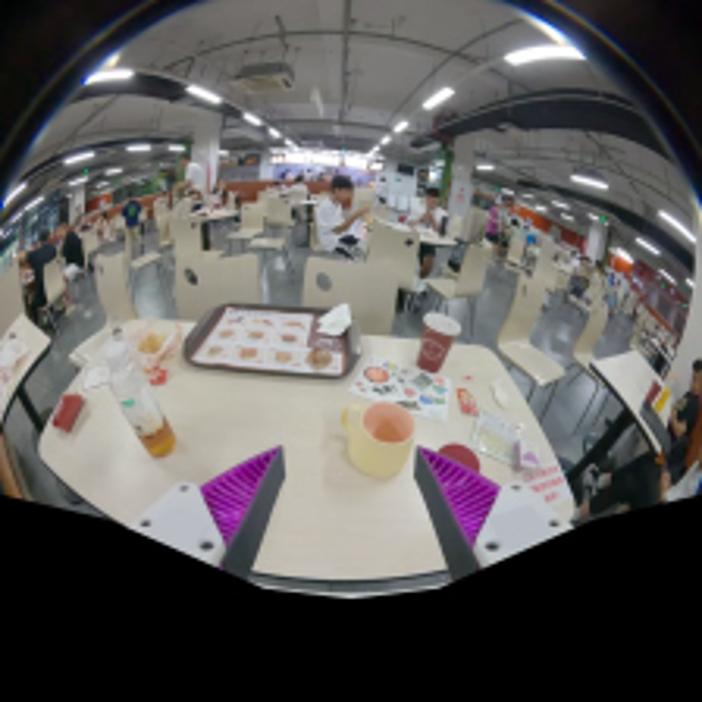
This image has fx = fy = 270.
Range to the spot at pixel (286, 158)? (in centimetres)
615.4 centimetres
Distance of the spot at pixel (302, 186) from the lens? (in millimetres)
5021 millimetres
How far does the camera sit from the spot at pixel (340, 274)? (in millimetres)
931 millimetres
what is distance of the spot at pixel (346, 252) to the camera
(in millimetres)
2505 millimetres
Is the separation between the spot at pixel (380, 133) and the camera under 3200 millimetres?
no
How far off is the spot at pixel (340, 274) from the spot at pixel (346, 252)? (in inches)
67.3 inches
